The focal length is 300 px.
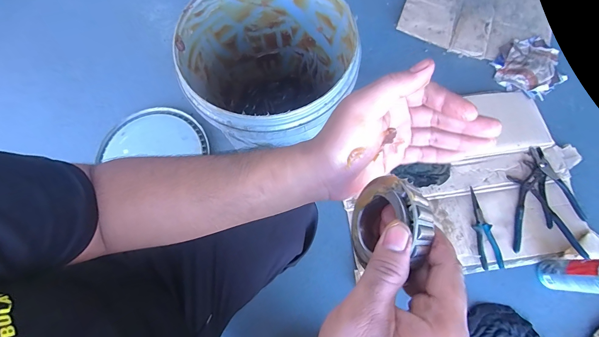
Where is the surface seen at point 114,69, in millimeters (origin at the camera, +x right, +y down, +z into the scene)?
(-585, -311, 958)

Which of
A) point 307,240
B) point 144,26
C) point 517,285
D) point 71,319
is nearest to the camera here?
point 71,319

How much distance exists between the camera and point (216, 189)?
26.6 centimetres

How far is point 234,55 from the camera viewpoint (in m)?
0.70

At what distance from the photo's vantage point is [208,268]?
43.0cm

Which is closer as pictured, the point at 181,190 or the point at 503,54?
the point at 181,190

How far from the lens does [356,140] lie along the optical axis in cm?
22.0

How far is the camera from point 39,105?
926 mm

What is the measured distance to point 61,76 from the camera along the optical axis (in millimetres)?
959

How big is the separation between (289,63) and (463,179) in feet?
1.82

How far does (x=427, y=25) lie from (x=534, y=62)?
1.087 feet

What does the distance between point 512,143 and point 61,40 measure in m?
1.45

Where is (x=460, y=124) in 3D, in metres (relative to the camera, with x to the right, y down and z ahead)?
(0.136, -0.037, 0.257)

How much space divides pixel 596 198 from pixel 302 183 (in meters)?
1.02

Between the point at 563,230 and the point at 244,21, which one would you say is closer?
the point at 244,21

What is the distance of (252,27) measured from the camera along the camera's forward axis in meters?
0.66

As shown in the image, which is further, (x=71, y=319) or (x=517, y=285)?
(x=517, y=285)

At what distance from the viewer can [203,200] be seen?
0.27 metres

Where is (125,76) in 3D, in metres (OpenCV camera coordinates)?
(-0.527, -0.280, 0.921)

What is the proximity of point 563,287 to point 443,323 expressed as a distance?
0.77m

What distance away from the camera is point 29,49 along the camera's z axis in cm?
99.1

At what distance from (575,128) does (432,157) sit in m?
0.91

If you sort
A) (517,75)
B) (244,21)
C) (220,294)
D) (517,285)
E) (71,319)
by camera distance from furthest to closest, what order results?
(517,75) → (517,285) → (244,21) → (220,294) → (71,319)
